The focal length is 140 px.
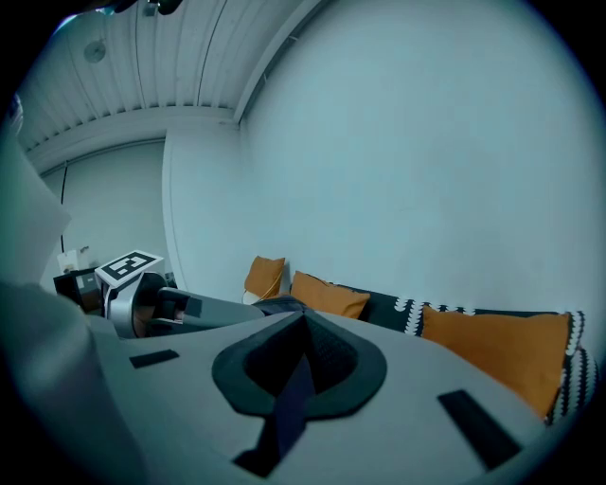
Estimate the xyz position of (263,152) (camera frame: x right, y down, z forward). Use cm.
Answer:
(-42.7, -91.7, 131.6)

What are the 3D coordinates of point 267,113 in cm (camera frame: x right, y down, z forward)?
(-38.4, -130.8, 115.8)

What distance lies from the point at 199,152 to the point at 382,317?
7.622 feet

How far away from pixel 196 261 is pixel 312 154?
1.569 m

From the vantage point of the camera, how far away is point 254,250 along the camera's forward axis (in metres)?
1.717

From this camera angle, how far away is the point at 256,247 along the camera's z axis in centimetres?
173.4

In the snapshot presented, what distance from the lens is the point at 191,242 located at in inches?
52.90

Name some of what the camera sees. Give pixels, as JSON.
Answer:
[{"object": "thin blue strap", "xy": [294, 403]}]

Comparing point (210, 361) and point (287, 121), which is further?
point (287, 121)

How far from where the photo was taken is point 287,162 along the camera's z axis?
1025 mm

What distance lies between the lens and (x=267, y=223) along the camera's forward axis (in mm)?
1418

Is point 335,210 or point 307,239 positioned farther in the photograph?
point 307,239

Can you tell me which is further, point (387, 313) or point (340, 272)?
point (340, 272)

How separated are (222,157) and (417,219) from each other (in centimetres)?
207.1

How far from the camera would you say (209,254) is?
1440 mm

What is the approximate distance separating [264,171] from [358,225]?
3.761ft

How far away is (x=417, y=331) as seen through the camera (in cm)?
40.4

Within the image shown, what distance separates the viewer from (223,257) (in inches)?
59.92
